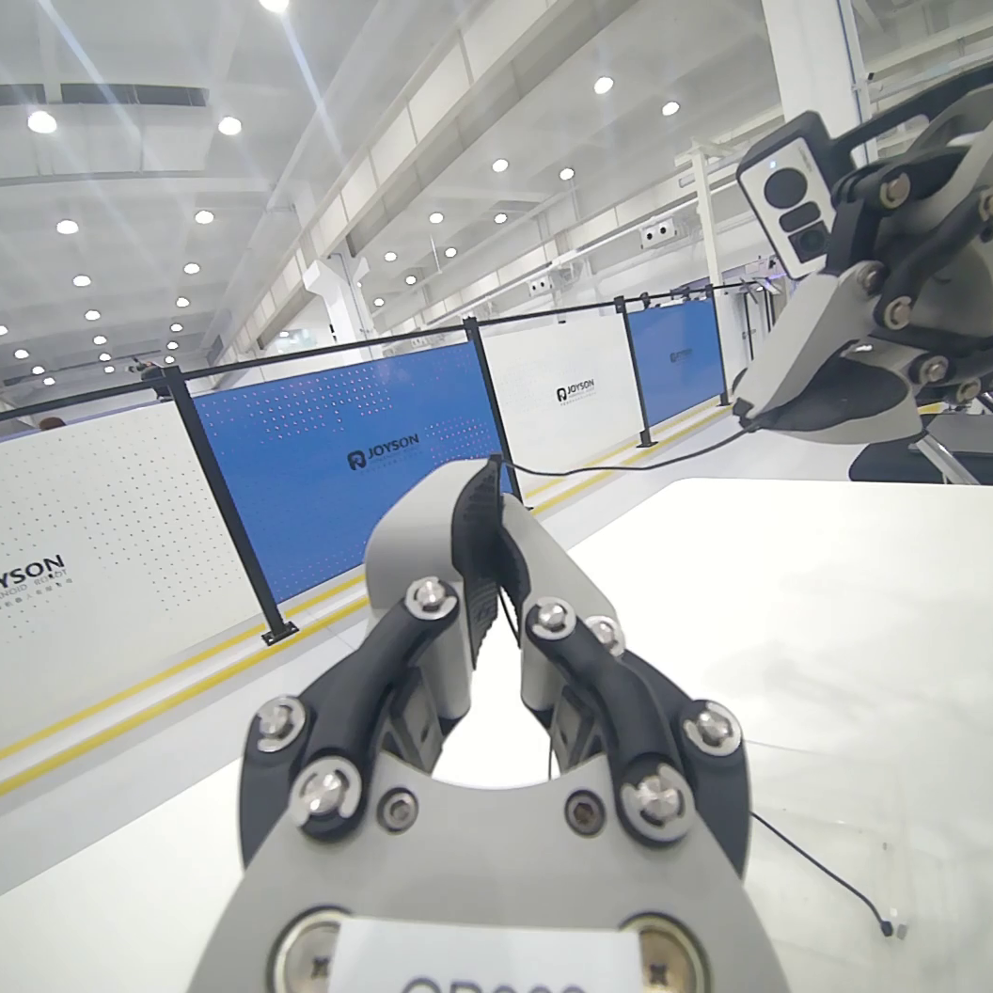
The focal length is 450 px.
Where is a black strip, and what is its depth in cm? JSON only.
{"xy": [196, 429], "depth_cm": 168.5}
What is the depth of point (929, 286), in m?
0.125
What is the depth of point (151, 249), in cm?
470.0
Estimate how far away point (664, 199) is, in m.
4.753
